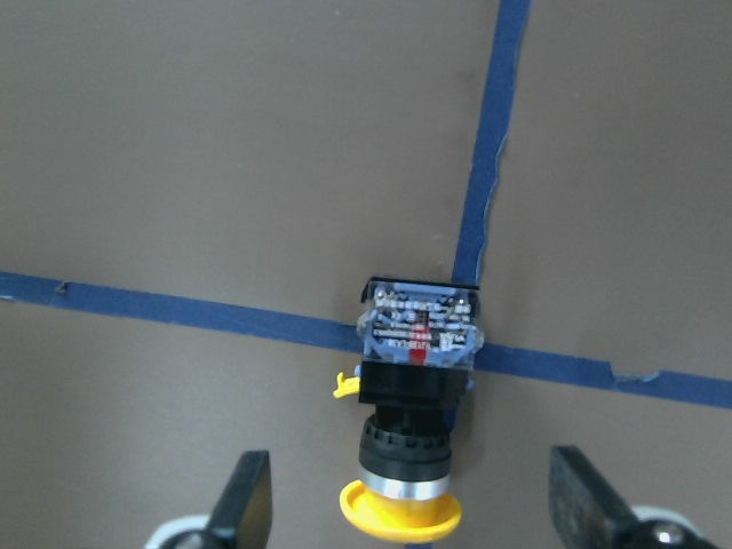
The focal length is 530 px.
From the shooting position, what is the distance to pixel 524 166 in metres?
0.175

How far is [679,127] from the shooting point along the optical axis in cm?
17.2

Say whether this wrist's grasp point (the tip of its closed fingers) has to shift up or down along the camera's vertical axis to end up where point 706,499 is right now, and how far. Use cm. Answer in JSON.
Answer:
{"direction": "down", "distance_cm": 2.0}

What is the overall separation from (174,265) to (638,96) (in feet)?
0.539

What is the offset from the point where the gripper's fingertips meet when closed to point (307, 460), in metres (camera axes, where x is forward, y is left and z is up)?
(0.029, 0.034, -0.008)

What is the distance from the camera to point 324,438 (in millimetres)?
189

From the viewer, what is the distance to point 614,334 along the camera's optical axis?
18.0 cm

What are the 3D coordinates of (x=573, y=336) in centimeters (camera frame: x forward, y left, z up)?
(18.0, -7.0, -2.1)

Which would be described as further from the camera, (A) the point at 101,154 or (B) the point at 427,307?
(A) the point at 101,154

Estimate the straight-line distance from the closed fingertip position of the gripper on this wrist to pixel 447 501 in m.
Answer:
0.024

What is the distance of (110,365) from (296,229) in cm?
8.3

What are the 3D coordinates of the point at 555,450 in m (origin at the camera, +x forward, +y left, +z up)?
(0.148, -0.053, -0.049)

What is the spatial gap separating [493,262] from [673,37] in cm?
9.1

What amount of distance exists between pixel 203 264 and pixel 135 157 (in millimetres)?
43

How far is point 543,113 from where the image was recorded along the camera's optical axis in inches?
6.81

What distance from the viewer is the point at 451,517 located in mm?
166

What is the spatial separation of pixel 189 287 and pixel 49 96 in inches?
3.15

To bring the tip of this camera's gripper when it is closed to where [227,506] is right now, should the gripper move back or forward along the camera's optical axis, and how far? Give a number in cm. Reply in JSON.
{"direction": "back", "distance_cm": 4.1}

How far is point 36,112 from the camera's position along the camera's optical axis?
0.592 ft

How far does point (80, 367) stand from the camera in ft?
0.622

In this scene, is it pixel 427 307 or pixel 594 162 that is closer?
pixel 427 307

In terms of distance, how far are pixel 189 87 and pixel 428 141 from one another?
0.268 feet

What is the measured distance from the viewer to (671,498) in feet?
0.607

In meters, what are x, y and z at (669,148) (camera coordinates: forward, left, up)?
(0.172, -0.098, 0.042)
